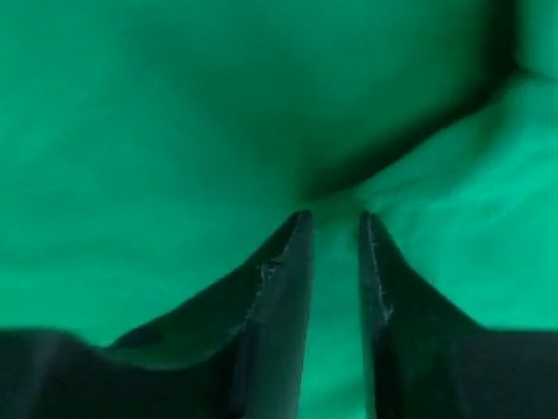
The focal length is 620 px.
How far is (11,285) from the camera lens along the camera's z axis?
0.155 meters

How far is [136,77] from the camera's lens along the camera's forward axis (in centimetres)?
12.9

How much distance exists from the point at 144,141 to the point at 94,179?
14mm

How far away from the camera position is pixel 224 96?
0.137 m

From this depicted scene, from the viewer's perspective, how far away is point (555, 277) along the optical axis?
0.223m

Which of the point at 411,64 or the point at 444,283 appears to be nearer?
the point at 411,64

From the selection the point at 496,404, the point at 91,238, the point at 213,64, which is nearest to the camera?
the point at 496,404

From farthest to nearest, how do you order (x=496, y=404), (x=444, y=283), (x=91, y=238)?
(x=444, y=283) > (x=91, y=238) > (x=496, y=404)

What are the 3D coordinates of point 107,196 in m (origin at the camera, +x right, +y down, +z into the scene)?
(-0.039, -0.003, 0.146)

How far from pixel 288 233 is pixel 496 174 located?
0.075 meters

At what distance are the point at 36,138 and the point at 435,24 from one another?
0.091 metres

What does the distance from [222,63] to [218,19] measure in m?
0.010

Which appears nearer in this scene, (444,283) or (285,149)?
(285,149)

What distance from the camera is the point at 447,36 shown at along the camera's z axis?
0.143 metres

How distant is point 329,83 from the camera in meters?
0.143

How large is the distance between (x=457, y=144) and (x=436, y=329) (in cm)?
9.4

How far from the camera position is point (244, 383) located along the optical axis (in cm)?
8.1

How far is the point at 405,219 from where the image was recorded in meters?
0.176

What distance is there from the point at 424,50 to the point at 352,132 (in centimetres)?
2.7

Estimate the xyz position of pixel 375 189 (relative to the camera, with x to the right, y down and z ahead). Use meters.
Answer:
(0.026, -0.005, 0.166)

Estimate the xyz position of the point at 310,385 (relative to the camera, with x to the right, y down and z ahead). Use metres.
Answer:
(0.011, 0.059, 0.213)

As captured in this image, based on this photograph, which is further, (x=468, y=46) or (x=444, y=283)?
(x=444, y=283)

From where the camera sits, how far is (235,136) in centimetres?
14.5
